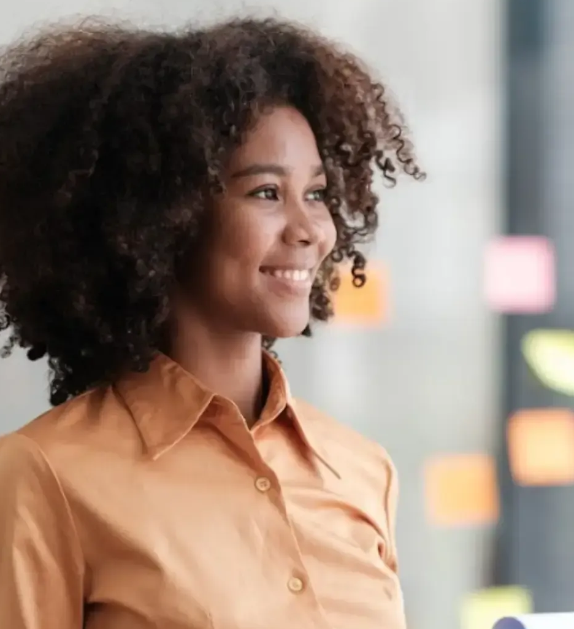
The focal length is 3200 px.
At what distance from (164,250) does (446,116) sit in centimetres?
454

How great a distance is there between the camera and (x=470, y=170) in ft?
25.5

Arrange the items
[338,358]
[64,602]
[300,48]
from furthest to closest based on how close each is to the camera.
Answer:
[338,358] > [300,48] > [64,602]

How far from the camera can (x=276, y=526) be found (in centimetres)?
317

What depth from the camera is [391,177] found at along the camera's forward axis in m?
3.95

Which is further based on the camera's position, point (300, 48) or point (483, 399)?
point (483, 399)

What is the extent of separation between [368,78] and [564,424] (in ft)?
13.5

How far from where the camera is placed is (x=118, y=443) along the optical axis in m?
3.14

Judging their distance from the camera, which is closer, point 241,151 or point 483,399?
point 241,151

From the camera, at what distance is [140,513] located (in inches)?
120

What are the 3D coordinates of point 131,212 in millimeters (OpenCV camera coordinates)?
(-158, -103, 3243)

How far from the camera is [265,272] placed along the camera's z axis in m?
3.26

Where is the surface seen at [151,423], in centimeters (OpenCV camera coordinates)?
(-14, 11, 318)

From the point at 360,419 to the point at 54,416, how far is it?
449 centimetres

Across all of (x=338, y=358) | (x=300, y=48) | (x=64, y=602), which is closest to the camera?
(x=64, y=602)

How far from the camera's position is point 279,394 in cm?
340

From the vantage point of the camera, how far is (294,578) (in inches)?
123

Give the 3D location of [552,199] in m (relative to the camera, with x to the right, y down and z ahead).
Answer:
(0.65, -0.28, 7.78)

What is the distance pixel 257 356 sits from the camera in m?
3.45

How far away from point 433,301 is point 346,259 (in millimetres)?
3716

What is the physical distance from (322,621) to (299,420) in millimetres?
384

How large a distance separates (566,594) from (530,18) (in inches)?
55.2
